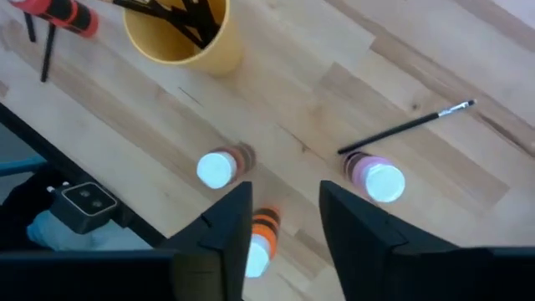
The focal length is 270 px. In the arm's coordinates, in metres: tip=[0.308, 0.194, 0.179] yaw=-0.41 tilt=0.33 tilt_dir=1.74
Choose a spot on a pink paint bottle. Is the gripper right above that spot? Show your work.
Pink paint bottle: at (370, 171)
Spot straight below the gripper: (307, 152)
Offset right in the image ~ 0.046 m
Offset up in the image ~ -0.004 m
Image right, in the arm's axes = (cos(yaw), sin(yaw)) = (cos(-0.41), sin(-0.41)) = (0.917, -0.399)
Image up, in the arm's axes = (-sin(yaw), cos(yaw)) = (0.399, 0.917)
Move = offset right * image right + offset up * image up = 0.046 * (0.917, -0.399) + (-0.004) * (0.399, 0.917) = (0.041, -0.022) m
New position = tip + move = (0.308, 0.194) + (0.041, -0.022) = (0.349, 0.172) m
Distance to move = sqrt(0.041**2 + (-0.022)**2) = 0.047 m
Lined up (within 0.02 m)? 0.047 >= 0.02, so no
